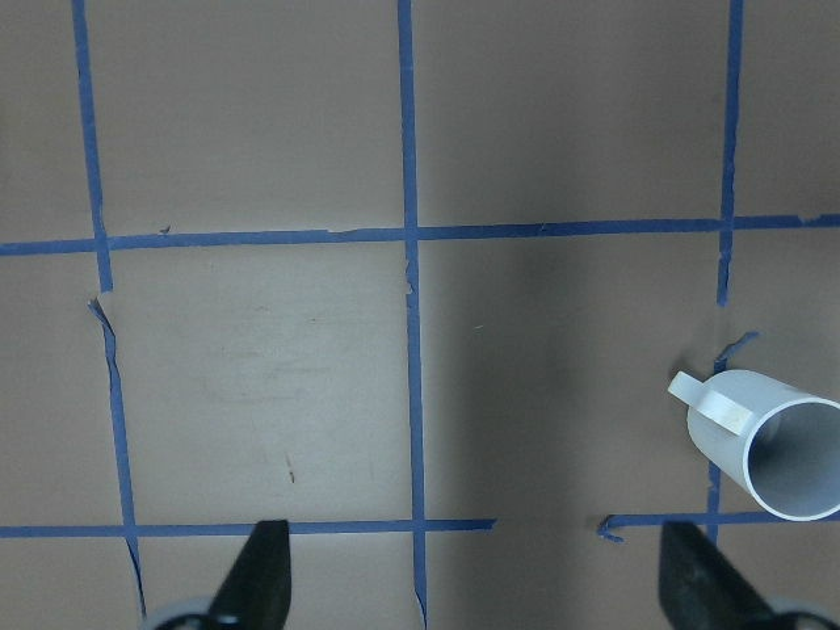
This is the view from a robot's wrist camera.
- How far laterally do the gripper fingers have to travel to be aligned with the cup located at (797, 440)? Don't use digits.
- Right: twenty-seven centimetres.
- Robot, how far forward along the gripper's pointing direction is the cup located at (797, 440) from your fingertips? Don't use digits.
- Twenty-nine centimetres.
